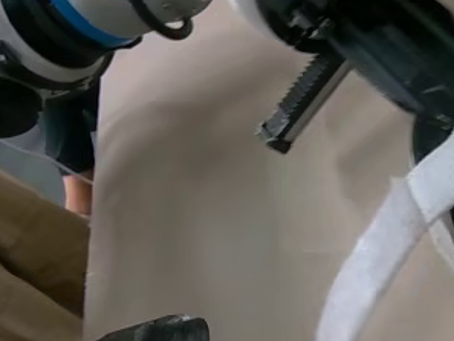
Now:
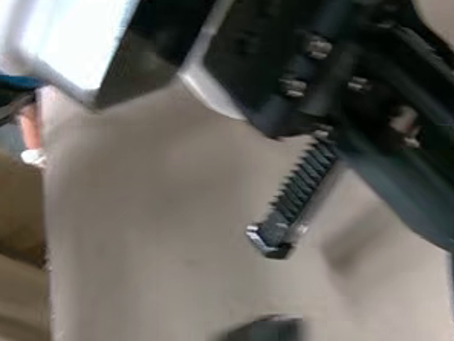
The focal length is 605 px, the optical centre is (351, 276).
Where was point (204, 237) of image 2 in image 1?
[230, 175]
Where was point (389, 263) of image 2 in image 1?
[386, 167]
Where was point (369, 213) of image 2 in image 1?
[372, 135]
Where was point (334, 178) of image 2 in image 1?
[343, 76]
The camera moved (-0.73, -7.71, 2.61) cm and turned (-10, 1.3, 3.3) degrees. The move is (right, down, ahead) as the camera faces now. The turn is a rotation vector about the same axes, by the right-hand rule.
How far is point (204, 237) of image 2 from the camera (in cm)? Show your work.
Same point in image 1: (230, 175)
Lens distortion: small
Corrected for the turn = (230, 175) rotated by (10, -1.3, -3.3) degrees = (201, 69)
Disparity in y = 69 − 237 = -168 px
Pixels from centre = 69 − 276 = -207 px
Depth = (focal length × move down − pixels from centre × move ahead) ÷ disparity = (605 × (-7.71) − (-207) × 2.61) ÷ (-168) = (-4664.55 − (-540.27)) ÷ (-168) = -4124.28 ÷ (-168) = 24.5 cm
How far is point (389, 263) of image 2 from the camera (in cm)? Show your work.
Same point in image 1: (386, 167)
Lens distortion: small
Corrected for the turn = (386, 167) rotated by (10, -1.3, -3.3) degrees = (364, 52)
Disparity in y = 52 − 263 = -211 px
Pixels from centre = 52 − 276 = -224 px
Depth = (focal length × move down − pixels from centre × move ahead) ÷ disparity = (605 × (-7.71) − (-224) × 2.61) ÷ (-211) = (-4664.55 − (-584.64)) ÷ (-211) = -4079.91 ÷ (-211) = 19.3 cm
